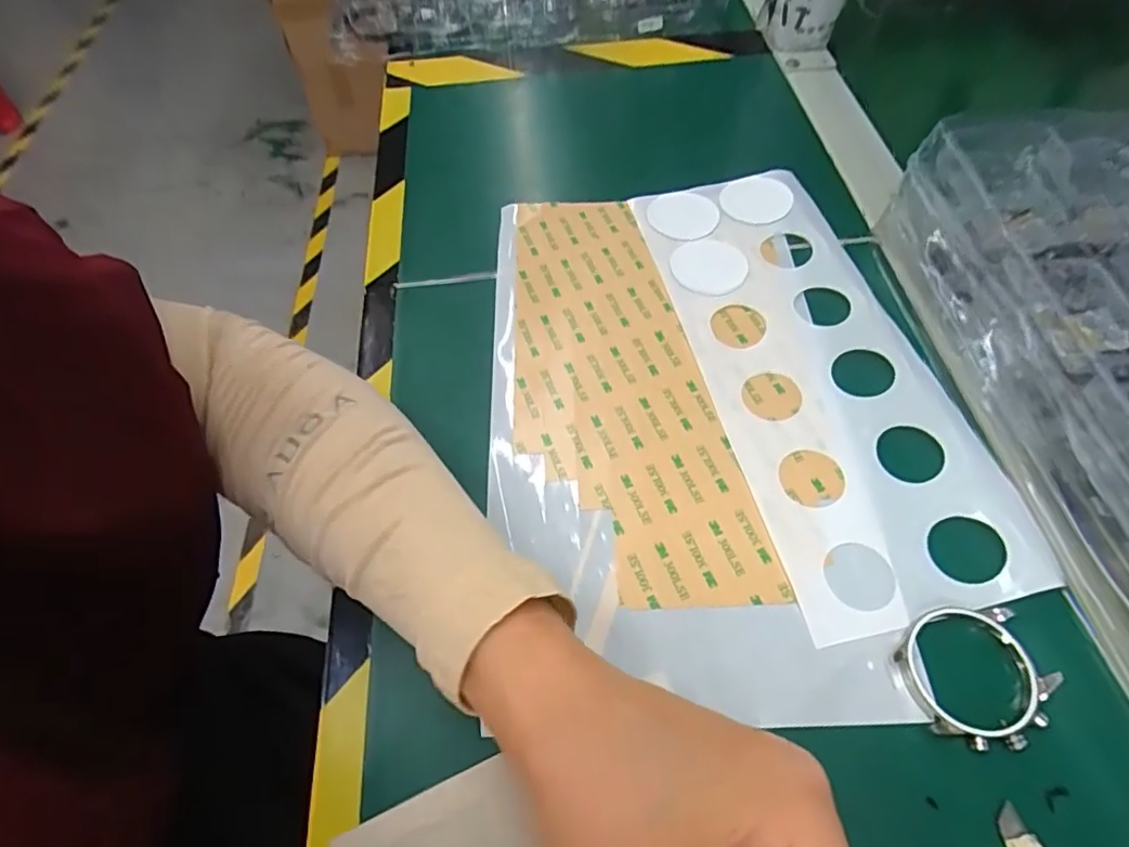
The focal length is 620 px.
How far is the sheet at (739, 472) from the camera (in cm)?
31.7
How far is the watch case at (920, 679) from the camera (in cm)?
22.8
